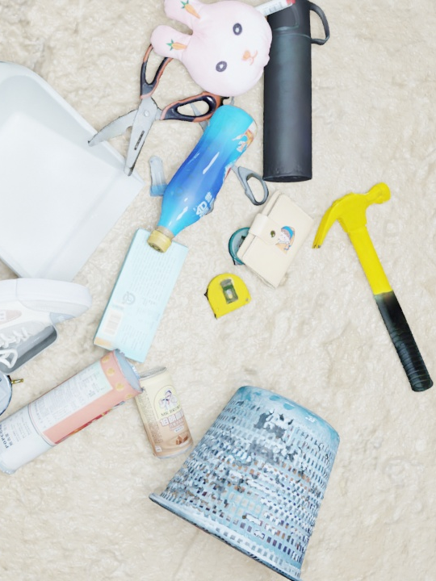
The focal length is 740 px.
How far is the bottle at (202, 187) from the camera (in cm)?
98.9
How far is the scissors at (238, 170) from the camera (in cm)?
104.4
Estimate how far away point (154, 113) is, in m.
1.000
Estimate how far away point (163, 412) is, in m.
0.992
